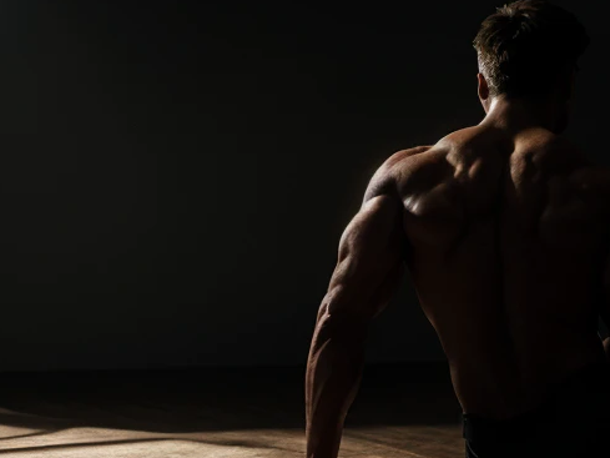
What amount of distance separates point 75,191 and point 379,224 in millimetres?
3360

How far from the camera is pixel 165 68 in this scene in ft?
21.0

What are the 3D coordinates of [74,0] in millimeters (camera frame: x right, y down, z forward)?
(-1026, -1017, 6236)

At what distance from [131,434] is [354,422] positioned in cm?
80

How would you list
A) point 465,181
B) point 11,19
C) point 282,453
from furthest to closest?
point 11,19 > point 282,453 > point 465,181

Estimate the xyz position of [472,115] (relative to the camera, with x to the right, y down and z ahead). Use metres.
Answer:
(0.84, -0.57, 6.96)

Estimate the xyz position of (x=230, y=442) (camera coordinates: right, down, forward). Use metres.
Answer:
(-0.23, 0.66, 4.35)

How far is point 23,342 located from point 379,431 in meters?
2.15

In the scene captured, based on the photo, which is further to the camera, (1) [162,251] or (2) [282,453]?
(1) [162,251]

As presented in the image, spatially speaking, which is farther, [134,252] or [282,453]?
[134,252]

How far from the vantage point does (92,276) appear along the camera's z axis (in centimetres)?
630

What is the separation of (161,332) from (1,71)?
1363 mm

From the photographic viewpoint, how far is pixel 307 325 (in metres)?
6.63

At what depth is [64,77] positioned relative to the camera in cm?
622

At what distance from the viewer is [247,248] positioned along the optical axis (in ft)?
21.5

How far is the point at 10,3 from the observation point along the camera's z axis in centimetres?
613

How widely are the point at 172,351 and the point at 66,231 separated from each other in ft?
2.40

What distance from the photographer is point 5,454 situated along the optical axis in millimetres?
4111

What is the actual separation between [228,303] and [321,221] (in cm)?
59

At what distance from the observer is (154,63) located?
6.37m

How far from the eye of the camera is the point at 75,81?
6.25 m

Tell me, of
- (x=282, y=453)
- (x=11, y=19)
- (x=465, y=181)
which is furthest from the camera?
(x=11, y=19)
